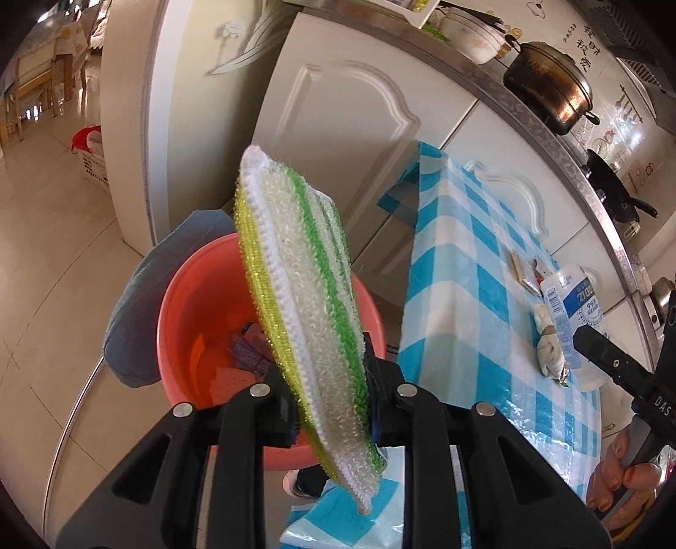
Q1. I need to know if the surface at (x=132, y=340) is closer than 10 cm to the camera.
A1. no

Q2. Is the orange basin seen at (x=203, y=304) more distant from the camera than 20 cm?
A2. yes

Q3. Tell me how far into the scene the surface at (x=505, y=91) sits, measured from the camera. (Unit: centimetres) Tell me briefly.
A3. It's roughly 29.9 cm from the lens.

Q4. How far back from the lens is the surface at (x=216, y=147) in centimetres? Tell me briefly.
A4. Around 57.6 cm.

